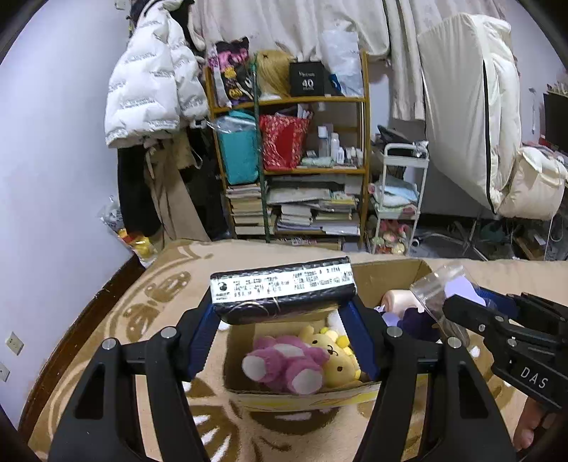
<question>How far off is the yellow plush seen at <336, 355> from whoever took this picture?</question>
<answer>21.9 cm.</answer>
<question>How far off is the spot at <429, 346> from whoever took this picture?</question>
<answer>6.4 cm.</answer>
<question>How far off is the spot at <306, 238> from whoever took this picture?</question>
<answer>114.9 cm.</answer>
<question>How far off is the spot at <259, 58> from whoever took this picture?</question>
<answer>73.5 cm.</answer>
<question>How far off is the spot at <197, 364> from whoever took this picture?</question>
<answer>6.6 cm.</answer>
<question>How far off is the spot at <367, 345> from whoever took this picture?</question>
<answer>7.2 cm.</answer>
